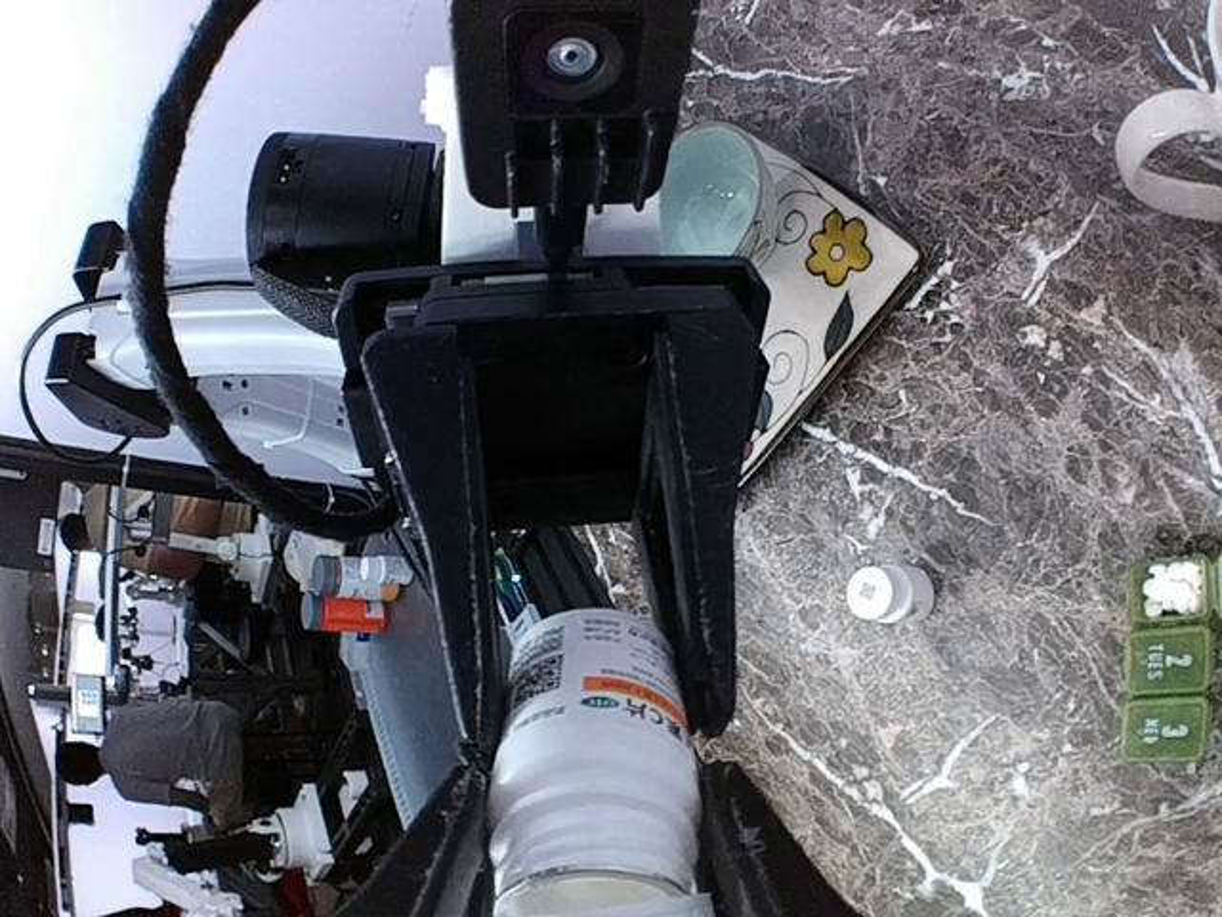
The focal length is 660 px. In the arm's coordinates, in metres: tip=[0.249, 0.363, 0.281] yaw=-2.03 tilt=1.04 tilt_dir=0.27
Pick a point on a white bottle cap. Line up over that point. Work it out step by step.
White bottle cap: at (892, 593)
Going straight down, the gripper lands at: (595, 791)
Offset right in the image ≈ -0.046 m, after correcting for the viewing angle (in raw pixels, the point is right of the landing spot)
Offset up in the image ≈ 0.035 m
Image right, in the arm's axes = (cos(yaw), sin(yaw)) = (cos(-2.03), sin(-2.03)) = (-0.443, -0.896)
Image up, in the arm's axes = (-sin(yaw), cos(yaw)) = (0.896, -0.443)
Move = offset right × image right + offset up × image up = -0.046 × (-0.443, -0.896) + 0.035 × (0.896, -0.443) = (0.052, 0.026) m
New position = tip + move = (0.249, 0.363) + (0.052, 0.026) = (0.301, 0.389) m
Distance to move = √(0.052² + 0.026²) = 0.058 m
Lined up before the move (within 0.02 m)? 0.058 ≥ 0.02, so no
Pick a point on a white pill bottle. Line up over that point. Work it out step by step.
White pill bottle: at (596, 784)
Going straight down, the gripper lands at: (595, 791)
Offset right in the image ≈ 0.013 m
Offset up in the image ≈ 0.005 m
Image right, in the arm's axes = (cos(yaw), sin(yaw)) = (cos(-2.03), sin(-2.03)) = (-0.443, -0.896)
Image up, in the arm's axes = (-sin(yaw), cos(yaw)) = (0.896, -0.443)
Move = offset right × image right + offset up × image up = 0.013 × (-0.443, -0.896) + 0.005 × (0.896, -0.443) = (-0.001, -0.014) m
New position = tip + move = (0.249, 0.363) + (-0.001, -0.014) = (0.248, 0.349) m
Distance to move = √((-0.001)² + (-0.014)²) = 0.014 m
Lined up before the move (within 0.02 m)? 0.014 < 0.02, so yes
